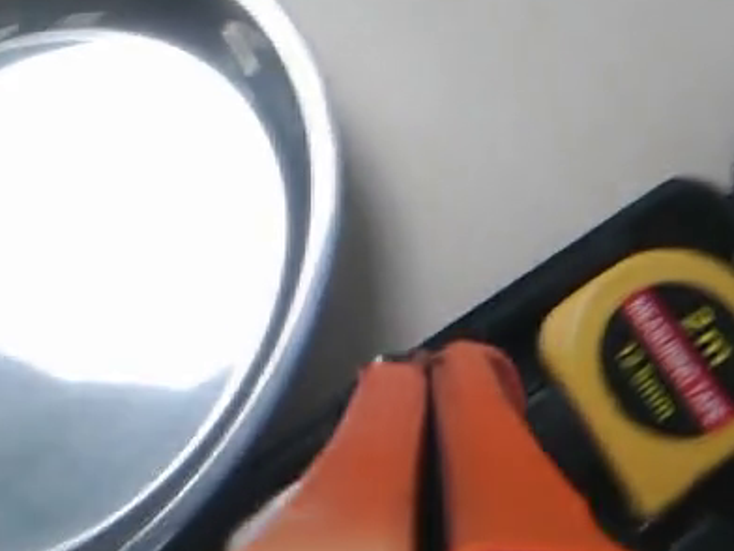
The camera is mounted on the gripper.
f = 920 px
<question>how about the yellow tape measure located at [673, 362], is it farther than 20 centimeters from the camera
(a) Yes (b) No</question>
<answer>(a)</answer>
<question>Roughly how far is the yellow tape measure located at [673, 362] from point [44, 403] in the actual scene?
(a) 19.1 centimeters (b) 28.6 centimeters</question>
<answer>(a)</answer>
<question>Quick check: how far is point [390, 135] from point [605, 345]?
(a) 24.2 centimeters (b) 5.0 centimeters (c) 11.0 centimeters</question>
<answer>(c)</answer>
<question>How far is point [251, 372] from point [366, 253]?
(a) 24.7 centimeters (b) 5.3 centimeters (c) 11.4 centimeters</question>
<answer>(b)</answer>
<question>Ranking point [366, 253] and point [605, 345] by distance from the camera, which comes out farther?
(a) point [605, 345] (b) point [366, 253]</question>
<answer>(b)</answer>
